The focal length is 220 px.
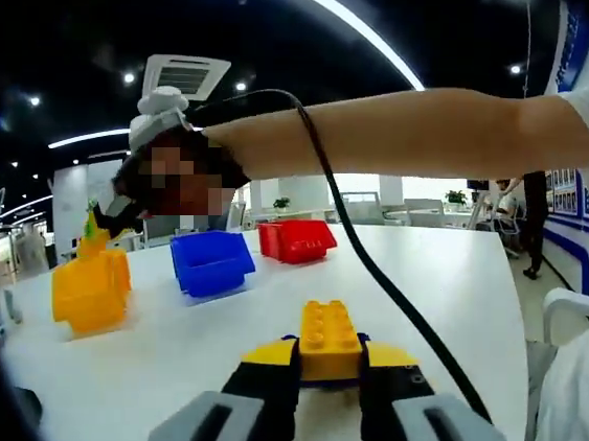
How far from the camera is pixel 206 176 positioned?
0.187 m

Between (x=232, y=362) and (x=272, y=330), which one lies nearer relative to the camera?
(x=232, y=362)

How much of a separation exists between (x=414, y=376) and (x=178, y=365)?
172mm

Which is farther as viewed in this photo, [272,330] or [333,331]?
[272,330]

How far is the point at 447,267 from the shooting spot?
1.008 ft

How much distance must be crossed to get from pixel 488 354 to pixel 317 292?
8.60 inches

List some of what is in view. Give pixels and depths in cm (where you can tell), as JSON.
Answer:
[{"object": "yellow bin", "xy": [89, 294]}, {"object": "yellow block", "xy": [331, 339], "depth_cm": 10.4}, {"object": "blue bin", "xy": [212, 261]}, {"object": "white table", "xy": [432, 286], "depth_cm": 24.1}, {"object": "red bin", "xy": [298, 240]}]

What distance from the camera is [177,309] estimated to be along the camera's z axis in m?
0.240

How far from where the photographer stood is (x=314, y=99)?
3.535m

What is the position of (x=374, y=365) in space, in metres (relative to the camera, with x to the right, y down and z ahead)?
(0.031, 0.059, 0.072)

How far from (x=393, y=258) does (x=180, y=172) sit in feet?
1.295

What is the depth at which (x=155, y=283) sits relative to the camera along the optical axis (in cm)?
35.3

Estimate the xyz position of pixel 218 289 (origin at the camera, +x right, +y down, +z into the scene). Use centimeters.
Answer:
(-11.4, 9.8, 29.9)

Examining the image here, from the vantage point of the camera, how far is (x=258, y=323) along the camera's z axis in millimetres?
207

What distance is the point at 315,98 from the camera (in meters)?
3.514

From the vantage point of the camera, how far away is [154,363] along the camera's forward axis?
0.429 feet

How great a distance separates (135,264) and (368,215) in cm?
215.3

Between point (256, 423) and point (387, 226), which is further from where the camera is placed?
point (387, 226)
